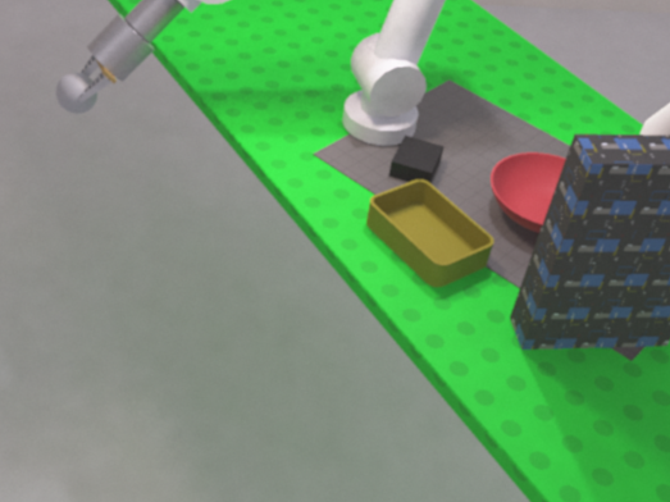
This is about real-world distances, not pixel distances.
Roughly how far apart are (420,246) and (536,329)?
217mm

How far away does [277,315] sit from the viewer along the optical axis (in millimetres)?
2358

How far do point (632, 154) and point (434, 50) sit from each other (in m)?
0.771

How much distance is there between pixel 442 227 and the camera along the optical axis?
4.244 feet

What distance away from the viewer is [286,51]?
5.306 feet

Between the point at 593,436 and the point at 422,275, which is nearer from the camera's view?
the point at 593,436

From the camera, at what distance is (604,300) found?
1.094 meters

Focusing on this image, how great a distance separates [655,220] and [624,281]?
0.305 ft

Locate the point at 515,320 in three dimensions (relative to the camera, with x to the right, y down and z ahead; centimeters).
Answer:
(22.9, 8.8, 115.5)

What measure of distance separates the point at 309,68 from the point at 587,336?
0.713 m

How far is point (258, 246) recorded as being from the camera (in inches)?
100.33

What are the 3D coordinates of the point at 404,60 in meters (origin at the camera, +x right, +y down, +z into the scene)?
(0.103, -0.282, 1.359)

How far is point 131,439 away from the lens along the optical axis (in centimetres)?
202.2

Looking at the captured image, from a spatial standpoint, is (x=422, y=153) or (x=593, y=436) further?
(x=422, y=153)

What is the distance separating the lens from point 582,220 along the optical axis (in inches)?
39.33

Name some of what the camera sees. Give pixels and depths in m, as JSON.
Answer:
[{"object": "tray", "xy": [429, 232], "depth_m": 1.282}, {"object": "ball", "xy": [72, 92], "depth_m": 1.246}, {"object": "box", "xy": [624, 241], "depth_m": 1.030}]

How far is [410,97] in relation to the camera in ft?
4.561
